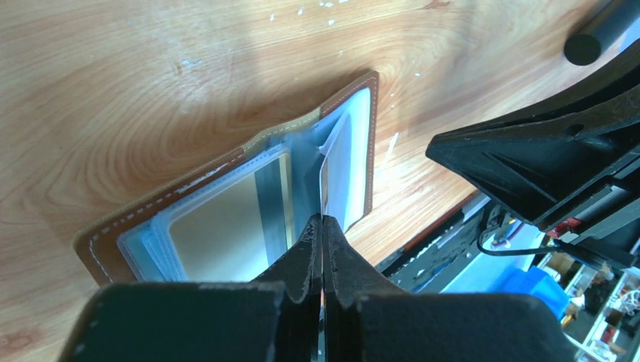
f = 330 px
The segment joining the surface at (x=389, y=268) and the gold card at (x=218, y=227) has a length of 0.210 m.
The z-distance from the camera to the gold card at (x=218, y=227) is 0.153 m.
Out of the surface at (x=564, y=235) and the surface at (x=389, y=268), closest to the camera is the surface at (x=564, y=235).
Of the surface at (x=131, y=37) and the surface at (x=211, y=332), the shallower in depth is the surface at (x=211, y=332).
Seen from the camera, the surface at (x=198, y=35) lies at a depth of 0.119 m.
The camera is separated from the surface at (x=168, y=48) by 0.114 m.
